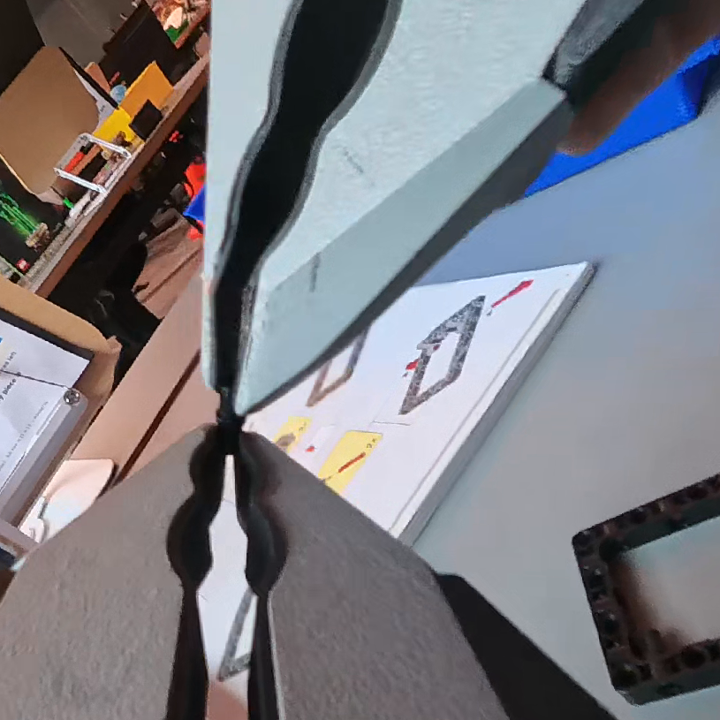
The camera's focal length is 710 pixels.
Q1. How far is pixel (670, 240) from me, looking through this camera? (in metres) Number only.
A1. 0.317

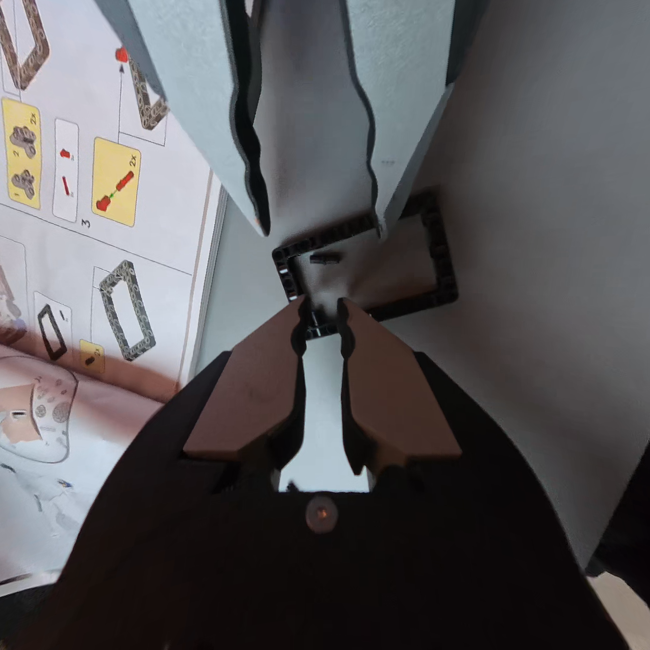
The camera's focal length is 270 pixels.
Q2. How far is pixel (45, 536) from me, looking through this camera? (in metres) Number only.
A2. 0.251

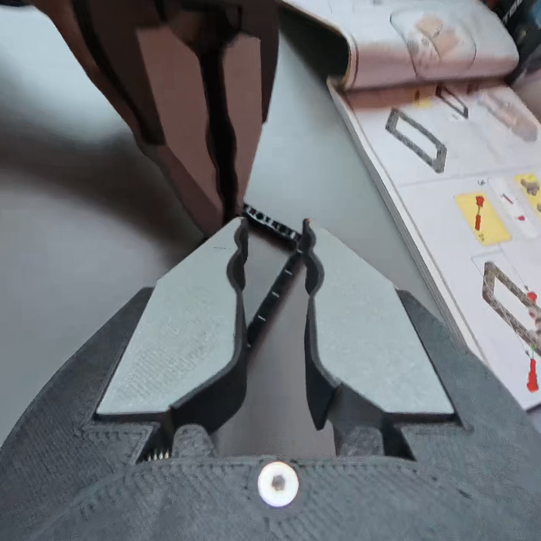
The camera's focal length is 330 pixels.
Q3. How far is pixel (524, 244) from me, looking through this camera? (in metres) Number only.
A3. 0.234

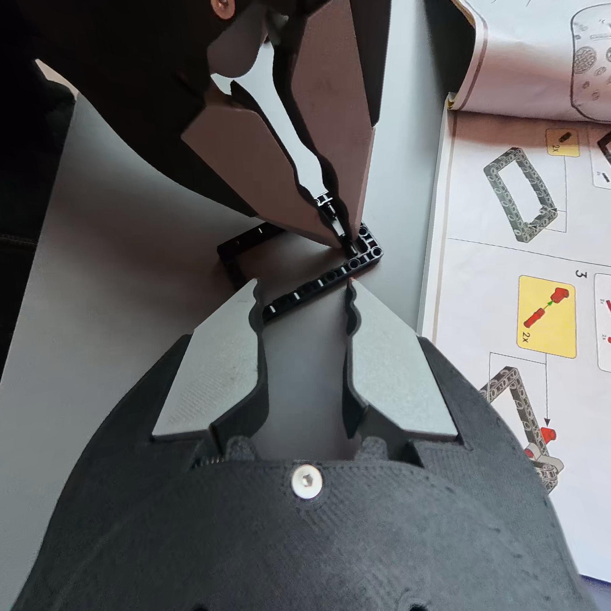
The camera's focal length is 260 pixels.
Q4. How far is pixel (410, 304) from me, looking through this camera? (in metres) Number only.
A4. 0.152

